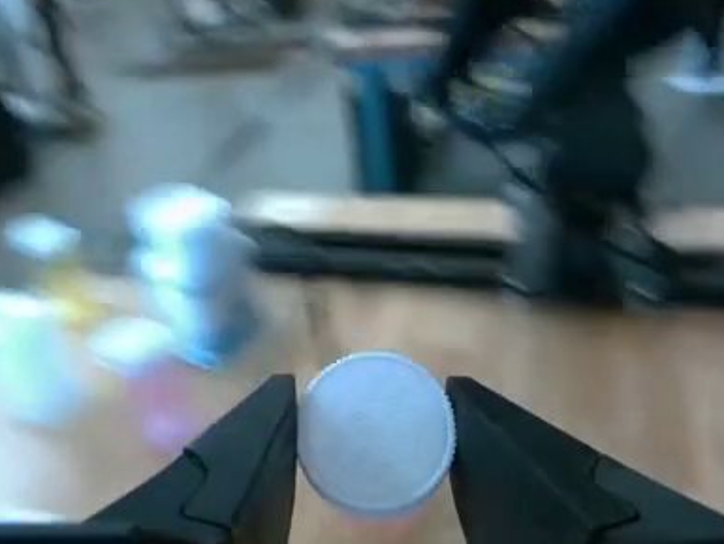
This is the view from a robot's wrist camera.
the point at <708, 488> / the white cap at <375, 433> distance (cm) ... 38.6
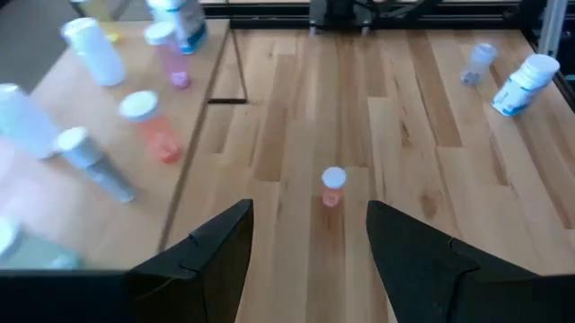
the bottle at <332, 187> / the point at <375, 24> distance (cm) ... 42.0
